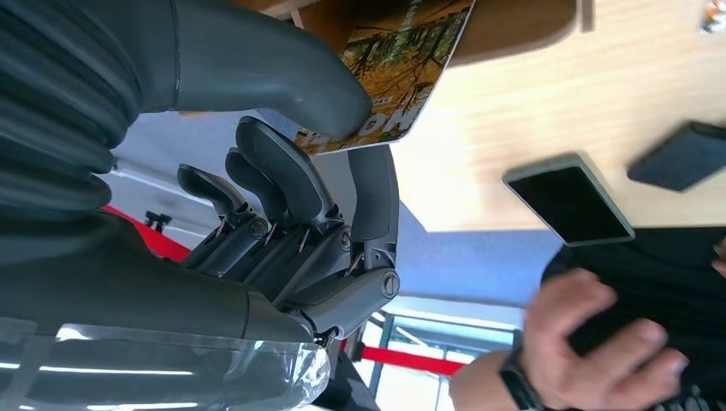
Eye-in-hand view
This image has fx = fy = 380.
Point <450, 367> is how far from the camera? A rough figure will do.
95 cm

